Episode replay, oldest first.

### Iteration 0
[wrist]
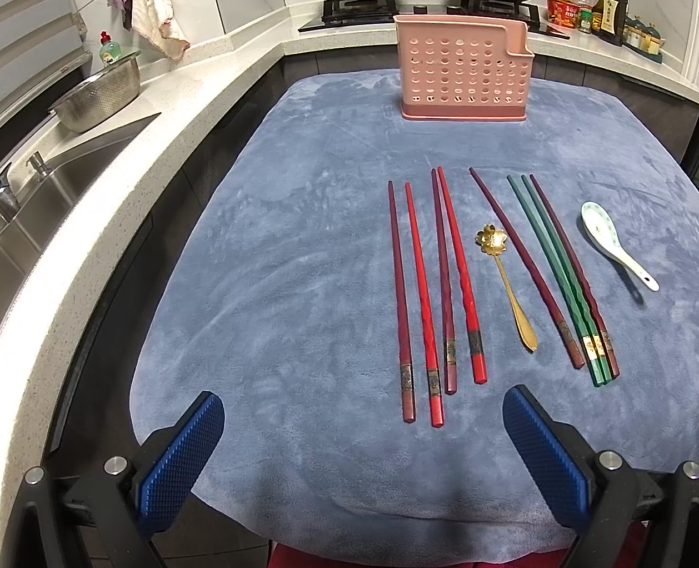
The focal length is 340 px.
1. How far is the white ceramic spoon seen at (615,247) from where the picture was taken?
Its depth is about 24.7cm.
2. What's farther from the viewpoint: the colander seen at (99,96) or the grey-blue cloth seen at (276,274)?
The colander is deeper.

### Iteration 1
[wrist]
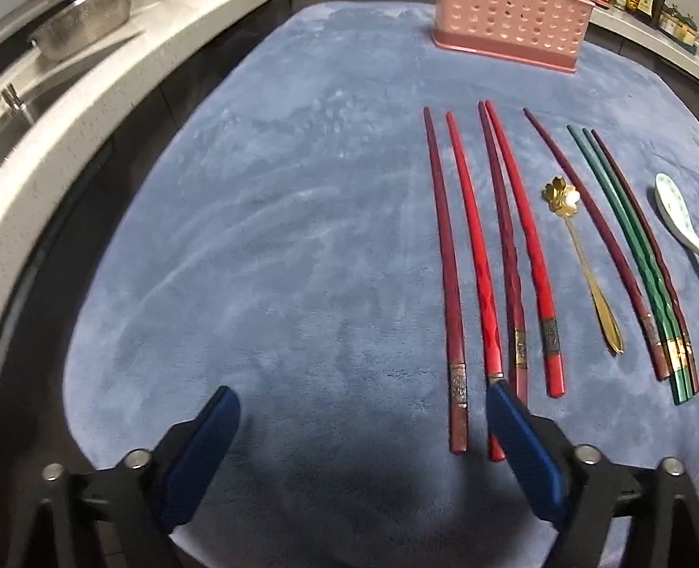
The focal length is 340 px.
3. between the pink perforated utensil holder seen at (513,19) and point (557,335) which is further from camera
The pink perforated utensil holder seen at (513,19) lies farther out.
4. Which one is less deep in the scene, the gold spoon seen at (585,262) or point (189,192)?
The gold spoon seen at (585,262), it seems.
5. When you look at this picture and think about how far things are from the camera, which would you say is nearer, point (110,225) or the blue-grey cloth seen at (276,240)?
It looks like the blue-grey cloth seen at (276,240) is nearer.
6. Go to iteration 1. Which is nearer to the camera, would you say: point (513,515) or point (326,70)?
Point (513,515) is the nearer one.
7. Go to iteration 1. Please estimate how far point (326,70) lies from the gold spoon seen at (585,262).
Around 28.3cm, point to point.

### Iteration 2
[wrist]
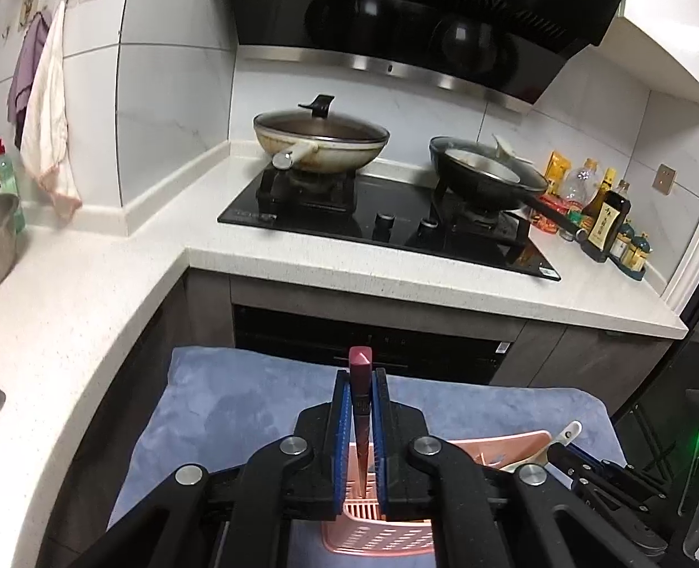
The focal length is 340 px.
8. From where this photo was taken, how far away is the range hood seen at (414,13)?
Depth: 64.3cm.
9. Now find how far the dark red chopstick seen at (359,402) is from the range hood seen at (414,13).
Around 90.3cm.
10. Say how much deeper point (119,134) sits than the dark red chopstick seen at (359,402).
33.4cm.
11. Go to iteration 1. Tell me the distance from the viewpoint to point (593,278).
Point (593,278) sits about 16.2cm away.
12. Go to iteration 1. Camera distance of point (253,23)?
Maybe 43.5cm.
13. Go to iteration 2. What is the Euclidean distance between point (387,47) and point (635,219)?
Just about 103.8cm.
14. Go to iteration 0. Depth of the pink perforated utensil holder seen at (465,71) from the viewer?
Depth: 36.0cm.
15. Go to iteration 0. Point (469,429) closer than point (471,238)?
yes
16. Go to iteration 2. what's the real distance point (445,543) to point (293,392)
Roughly 39.3cm.
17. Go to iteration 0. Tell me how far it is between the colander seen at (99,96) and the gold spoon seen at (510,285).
85.1cm
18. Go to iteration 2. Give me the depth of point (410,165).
Close to 102.9cm.
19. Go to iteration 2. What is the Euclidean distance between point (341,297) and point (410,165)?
My estimate is 61.5cm.
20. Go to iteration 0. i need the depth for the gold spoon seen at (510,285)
The gold spoon seen at (510,285) sits about 25.5cm away.
